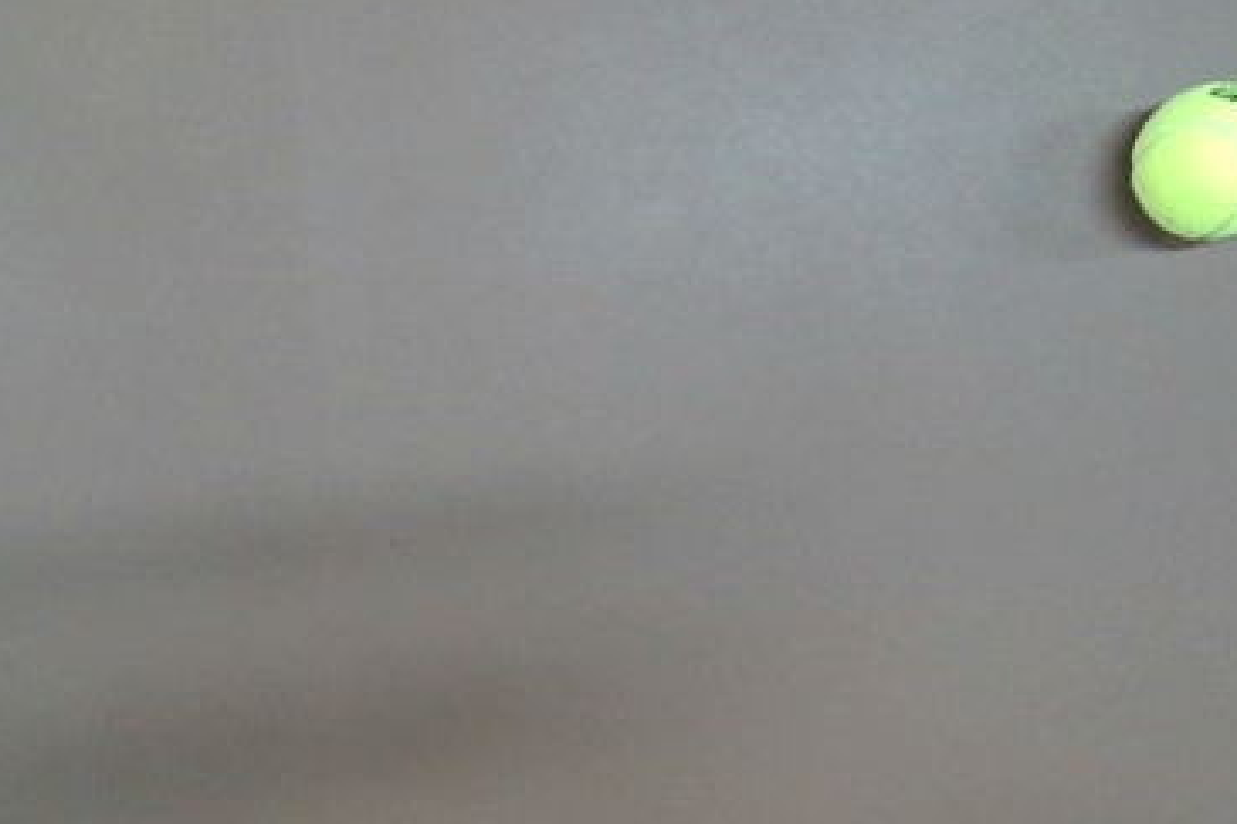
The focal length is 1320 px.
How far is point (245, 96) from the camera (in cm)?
61.8
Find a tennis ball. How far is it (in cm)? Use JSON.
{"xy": [1214, 157], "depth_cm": 56.1}
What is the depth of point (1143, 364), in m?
0.626
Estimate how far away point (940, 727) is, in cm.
66.4
